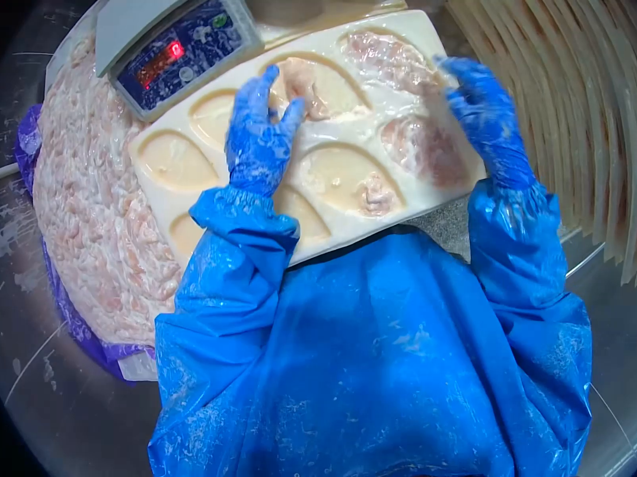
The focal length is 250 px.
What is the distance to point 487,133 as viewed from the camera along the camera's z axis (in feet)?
0.593

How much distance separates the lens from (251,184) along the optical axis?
0.724 feet

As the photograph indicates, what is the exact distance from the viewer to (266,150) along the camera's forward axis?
214 millimetres

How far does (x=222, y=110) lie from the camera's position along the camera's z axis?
0.917 ft

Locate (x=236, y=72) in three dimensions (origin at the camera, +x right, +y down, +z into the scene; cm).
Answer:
(-11.7, -22.3, 26.2)

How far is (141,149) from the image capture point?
291 mm

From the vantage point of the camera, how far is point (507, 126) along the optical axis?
0.166 metres

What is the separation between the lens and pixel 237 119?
21.1cm

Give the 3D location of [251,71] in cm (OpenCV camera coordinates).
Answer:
(-9.3, -21.8, 26.1)

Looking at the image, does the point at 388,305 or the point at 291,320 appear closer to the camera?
the point at 388,305

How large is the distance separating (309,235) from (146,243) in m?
0.295

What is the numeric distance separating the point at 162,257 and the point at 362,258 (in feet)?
1.081

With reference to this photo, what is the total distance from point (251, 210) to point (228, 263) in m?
0.055

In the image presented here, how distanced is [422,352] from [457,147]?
0.272m

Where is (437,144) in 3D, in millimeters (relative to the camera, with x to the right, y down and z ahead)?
(159, -129, 287)

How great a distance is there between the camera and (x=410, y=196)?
312 millimetres

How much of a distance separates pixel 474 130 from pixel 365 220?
0.607ft

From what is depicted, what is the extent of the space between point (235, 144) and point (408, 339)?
23.8cm

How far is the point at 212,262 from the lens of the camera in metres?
0.220

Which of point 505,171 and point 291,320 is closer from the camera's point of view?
point 505,171
